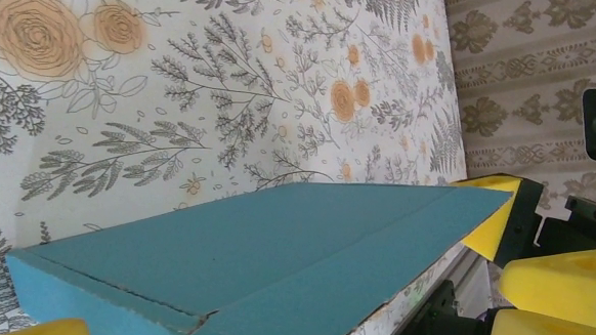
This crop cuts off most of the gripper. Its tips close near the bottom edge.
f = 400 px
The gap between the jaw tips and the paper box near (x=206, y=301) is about 25 mm.
